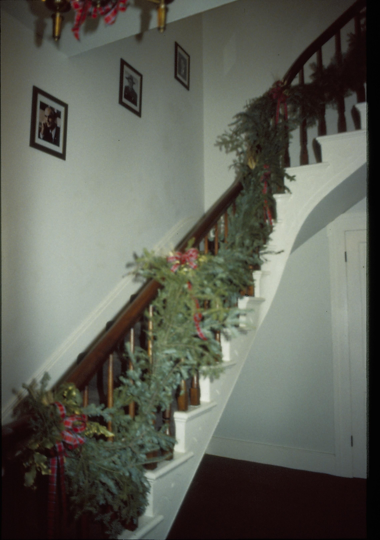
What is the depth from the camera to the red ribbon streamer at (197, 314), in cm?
179.9
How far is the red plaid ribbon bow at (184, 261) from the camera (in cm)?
190.4
